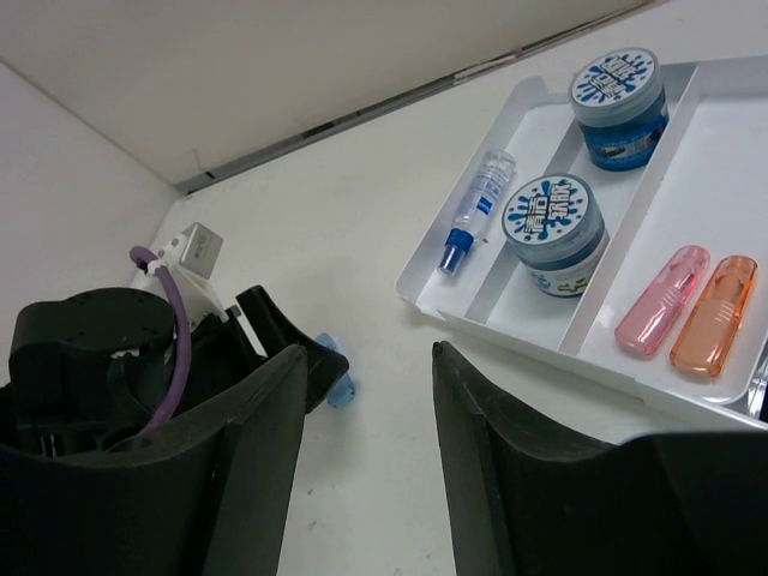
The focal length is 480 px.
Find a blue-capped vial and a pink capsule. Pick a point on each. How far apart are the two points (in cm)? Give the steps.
Blue-capped vial: at (477, 208), depth ~ 42.5 cm
Pink capsule: at (661, 301), depth ~ 30.7 cm
Gap across the image ~ 12.8 cm
Depth gap = 42.5 - 30.7 = 11.8 cm
Straight-line distance = sqrt(gap across the image**2 + depth gap**2) = sqrt(12.8**2 + 11.8**2) = 17.4 cm
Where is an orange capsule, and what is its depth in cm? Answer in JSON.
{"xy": [714, 313], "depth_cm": 28.5}
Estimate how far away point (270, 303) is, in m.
0.340
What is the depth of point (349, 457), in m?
0.395
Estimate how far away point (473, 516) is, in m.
0.083
